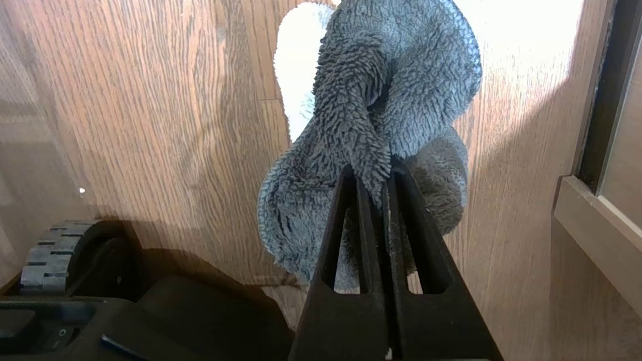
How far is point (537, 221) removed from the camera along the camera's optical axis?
0.49m

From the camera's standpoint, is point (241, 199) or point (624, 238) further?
point (241, 199)

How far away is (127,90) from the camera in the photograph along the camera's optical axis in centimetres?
44.8

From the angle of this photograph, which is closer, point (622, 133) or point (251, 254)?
point (622, 133)

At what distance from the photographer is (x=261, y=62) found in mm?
423

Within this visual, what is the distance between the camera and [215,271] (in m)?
0.56

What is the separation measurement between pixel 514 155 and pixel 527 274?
0.604ft

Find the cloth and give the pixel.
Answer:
(378, 122)

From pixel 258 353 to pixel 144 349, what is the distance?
0.536 ft

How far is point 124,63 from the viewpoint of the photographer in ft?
1.43

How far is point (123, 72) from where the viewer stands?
1.441 feet

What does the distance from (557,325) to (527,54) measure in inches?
15.94

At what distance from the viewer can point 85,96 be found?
1.493ft

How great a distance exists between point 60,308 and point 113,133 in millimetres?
197

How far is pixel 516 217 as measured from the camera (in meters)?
0.49

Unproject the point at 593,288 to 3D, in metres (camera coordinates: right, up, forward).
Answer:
(0.383, -0.152, 0.527)

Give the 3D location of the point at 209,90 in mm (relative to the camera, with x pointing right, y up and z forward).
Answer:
(-122, 99, 441)
